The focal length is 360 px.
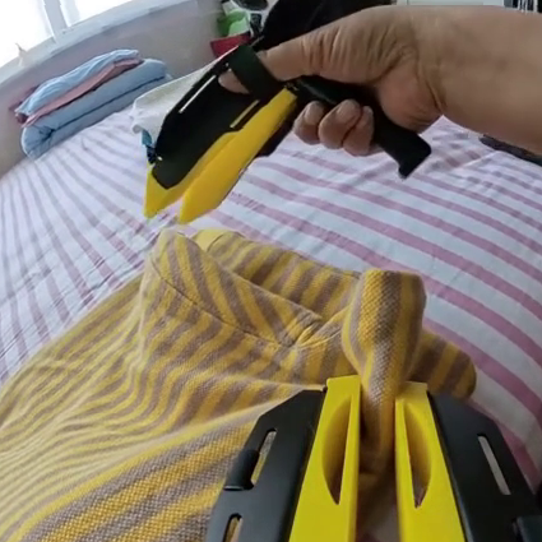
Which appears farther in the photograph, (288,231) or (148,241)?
(148,241)

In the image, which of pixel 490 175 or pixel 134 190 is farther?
pixel 134 190

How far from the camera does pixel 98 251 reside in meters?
0.61

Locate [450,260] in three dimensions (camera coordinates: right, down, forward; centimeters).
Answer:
(18.4, -1.8, 34.9)

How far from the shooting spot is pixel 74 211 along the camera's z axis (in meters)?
0.82

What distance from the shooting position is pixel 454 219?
400 mm

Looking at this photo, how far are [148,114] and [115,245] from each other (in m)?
0.39

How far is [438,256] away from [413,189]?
0.14 metres

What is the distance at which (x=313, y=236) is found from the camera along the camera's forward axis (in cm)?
44.1

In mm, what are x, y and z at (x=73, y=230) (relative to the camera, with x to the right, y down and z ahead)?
(-418, -106, 735)

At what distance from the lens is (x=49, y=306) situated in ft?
1.80

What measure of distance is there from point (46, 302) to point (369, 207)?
0.52 metres

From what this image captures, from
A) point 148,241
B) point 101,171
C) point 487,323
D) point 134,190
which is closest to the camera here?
point 487,323

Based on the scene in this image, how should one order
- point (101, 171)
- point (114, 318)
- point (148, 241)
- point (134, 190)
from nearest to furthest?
point (114, 318) < point (148, 241) < point (134, 190) < point (101, 171)

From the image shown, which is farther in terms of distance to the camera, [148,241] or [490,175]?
[148,241]

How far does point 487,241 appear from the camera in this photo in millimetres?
359

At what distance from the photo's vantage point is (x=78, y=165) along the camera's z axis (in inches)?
43.50

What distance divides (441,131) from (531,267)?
14.17 inches

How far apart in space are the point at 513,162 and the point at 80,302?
27.29 inches

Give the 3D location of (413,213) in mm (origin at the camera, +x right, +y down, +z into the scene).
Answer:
(169, -77, 424)

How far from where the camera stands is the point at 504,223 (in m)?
0.38

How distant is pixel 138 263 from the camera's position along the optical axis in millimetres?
533

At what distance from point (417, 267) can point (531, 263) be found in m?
0.13
